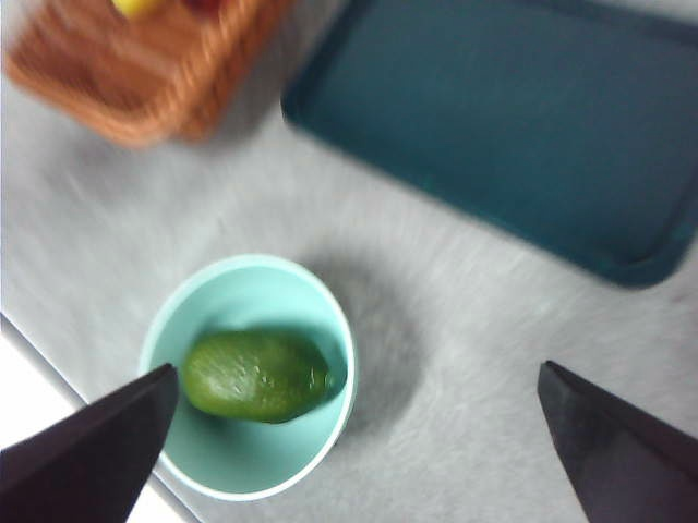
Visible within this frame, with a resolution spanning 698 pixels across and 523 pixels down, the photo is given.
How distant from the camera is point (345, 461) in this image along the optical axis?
275 millimetres

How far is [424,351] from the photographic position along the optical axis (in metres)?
0.277

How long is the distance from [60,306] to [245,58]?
0.225 meters

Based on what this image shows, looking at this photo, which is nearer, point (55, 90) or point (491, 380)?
point (491, 380)

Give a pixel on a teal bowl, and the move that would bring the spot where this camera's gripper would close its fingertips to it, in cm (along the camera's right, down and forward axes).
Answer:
[241, 300], offset (-7.0, -0.6, 16.7)

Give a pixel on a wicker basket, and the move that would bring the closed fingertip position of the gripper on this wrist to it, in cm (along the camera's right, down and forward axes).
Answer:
(141, 75), offset (-17.2, -17.5, 26.7)

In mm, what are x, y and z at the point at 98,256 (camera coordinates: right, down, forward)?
(-191, -3, 364)

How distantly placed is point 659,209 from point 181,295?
0.257 metres

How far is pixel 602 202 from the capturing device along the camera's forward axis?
267 mm

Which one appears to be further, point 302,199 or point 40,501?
point 302,199

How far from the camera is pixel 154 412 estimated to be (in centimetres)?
11.0

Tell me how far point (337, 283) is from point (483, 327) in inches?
3.57

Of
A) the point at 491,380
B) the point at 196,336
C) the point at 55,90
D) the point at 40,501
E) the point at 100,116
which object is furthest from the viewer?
the point at 55,90

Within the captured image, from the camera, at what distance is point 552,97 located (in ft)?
0.952

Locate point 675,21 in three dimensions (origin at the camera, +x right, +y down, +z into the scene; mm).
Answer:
(181, -136, 278)

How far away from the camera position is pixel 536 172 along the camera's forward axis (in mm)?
282

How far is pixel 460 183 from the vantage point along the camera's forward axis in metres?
0.294

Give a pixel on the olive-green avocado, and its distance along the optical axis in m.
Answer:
(257,377), 0.249 m

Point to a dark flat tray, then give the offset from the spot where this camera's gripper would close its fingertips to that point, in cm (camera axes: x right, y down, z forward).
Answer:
[491, 108], offset (8.0, -12.2, 17.7)

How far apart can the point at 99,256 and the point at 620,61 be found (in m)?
0.367

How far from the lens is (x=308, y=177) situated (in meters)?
0.329
